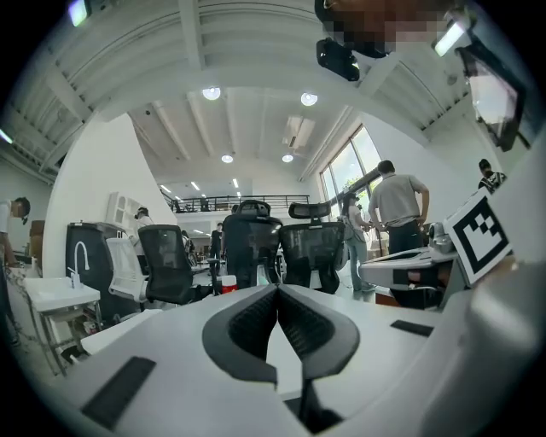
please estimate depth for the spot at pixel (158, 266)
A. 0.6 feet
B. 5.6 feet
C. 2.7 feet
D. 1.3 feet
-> C. 2.7 feet
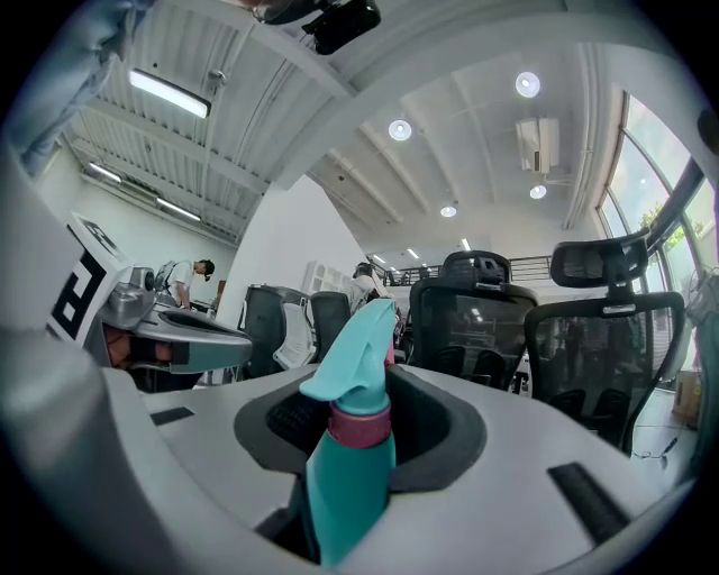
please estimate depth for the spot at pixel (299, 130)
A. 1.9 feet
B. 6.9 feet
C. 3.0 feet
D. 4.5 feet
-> D. 4.5 feet
